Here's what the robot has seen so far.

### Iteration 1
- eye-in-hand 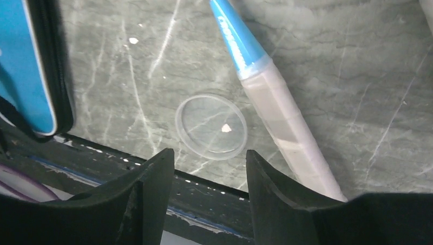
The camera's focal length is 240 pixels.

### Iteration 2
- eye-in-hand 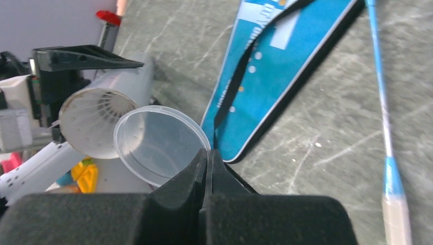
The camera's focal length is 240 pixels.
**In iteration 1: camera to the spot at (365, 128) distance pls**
168 mm.

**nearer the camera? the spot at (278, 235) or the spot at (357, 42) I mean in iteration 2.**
The spot at (278, 235).

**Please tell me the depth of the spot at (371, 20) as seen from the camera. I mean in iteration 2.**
281 mm.

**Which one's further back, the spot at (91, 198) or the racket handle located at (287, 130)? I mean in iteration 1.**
The racket handle located at (287, 130).

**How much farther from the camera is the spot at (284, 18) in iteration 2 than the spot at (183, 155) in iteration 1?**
113 mm.

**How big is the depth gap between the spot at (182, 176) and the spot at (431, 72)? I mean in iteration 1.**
124 mm.

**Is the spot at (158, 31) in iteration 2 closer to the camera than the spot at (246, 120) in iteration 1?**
No.

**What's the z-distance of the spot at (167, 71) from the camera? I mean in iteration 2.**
537 mm.

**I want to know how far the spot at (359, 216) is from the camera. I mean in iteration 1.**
34 mm.

